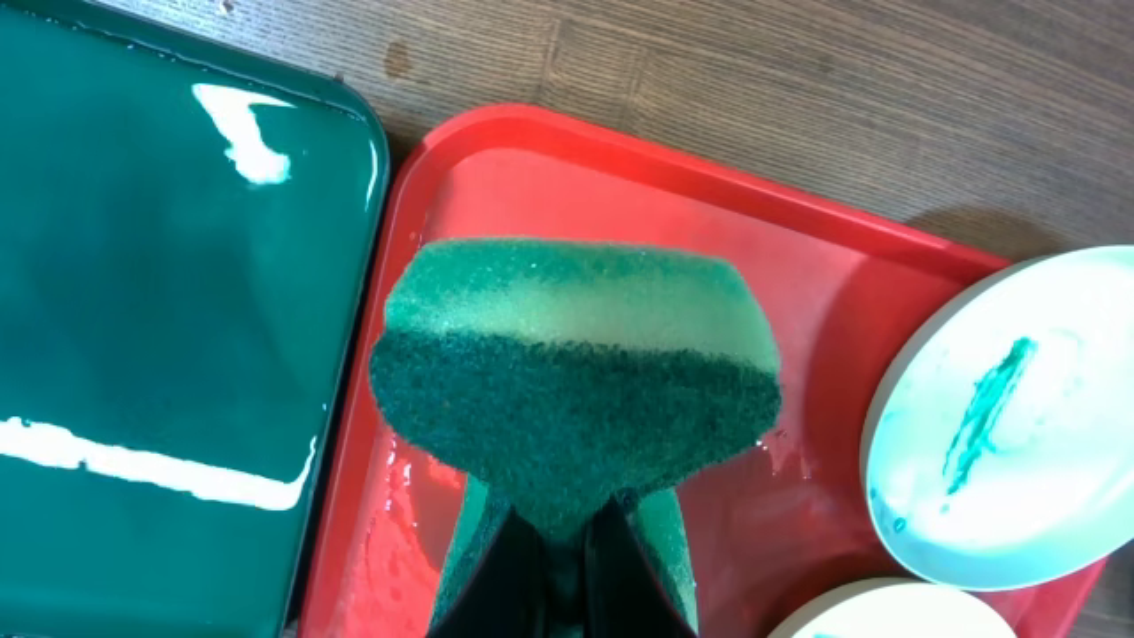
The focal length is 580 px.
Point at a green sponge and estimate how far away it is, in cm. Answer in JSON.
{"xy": [576, 360], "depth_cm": 7.2}
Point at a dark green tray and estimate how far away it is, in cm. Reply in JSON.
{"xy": [195, 158], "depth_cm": 21.3}
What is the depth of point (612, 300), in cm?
7.5
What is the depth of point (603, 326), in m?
0.073
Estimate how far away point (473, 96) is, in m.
0.225
